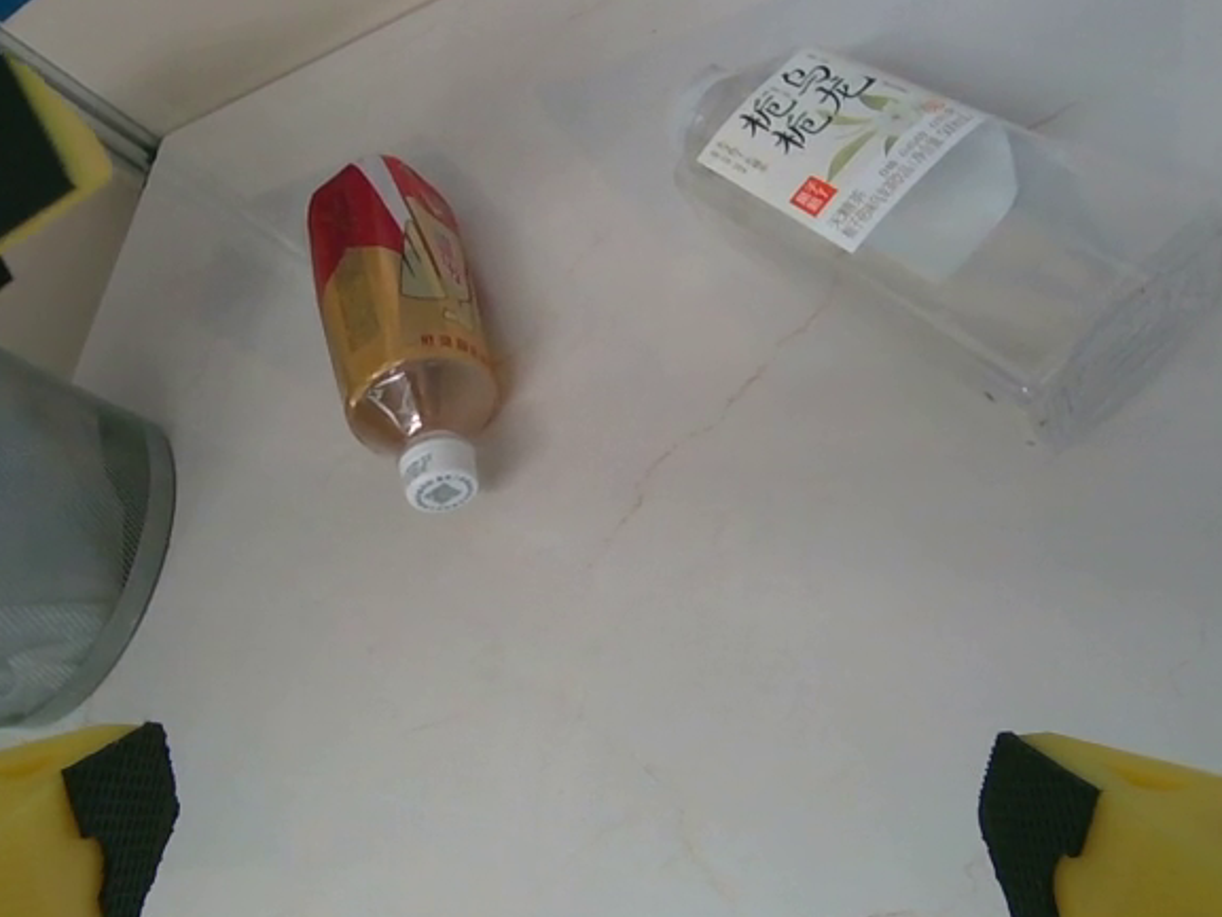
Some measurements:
What's the z-distance of the bottle at column 388, row 259 from the camera? Roughly is fine.
Answer:
I'd estimate 14 inches.
the bottle at column 388, row 259 broader than 5 inches
True or false?
Answer:
false
What depth would a depth sensor at the camera report for the white label? Roughly is fine.
Answer:
It's roughly 10 inches from the lens.
